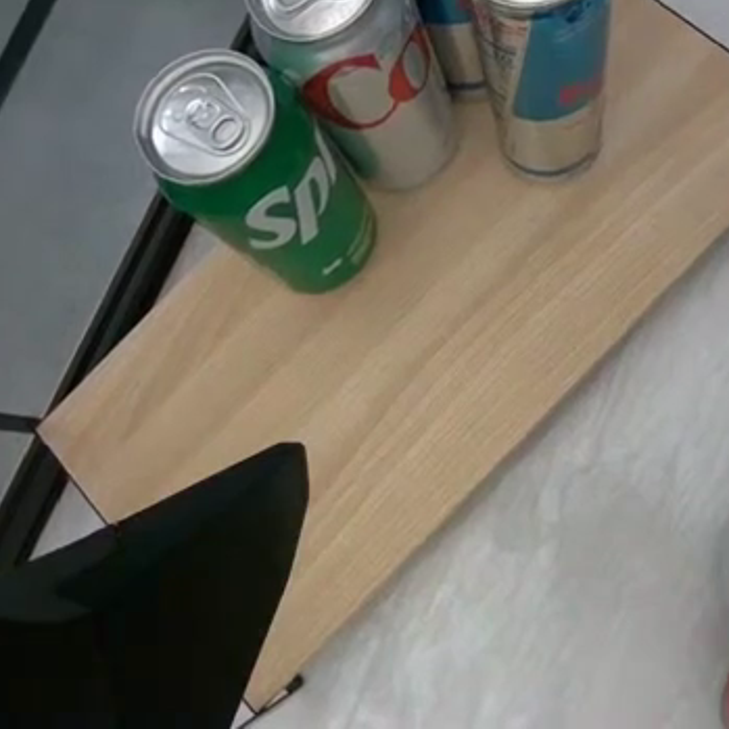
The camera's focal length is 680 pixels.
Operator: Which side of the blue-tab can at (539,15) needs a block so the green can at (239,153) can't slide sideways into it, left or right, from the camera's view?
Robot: left
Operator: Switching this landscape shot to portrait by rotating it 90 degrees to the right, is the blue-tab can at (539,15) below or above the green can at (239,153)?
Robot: below
